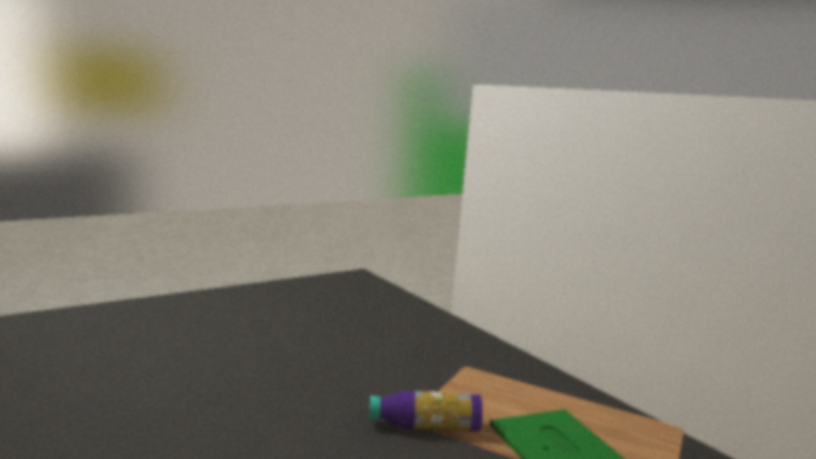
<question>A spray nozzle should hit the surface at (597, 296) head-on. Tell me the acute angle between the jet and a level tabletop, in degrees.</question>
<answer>approximately 0 degrees</answer>
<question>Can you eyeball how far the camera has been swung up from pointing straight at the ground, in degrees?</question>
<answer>approximately 77 degrees</answer>
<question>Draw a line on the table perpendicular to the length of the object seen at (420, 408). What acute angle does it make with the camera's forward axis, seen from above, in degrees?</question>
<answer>approximately 2 degrees</answer>
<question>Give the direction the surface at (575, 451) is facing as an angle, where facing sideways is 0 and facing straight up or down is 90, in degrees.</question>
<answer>approximately 83 degrees</answer>
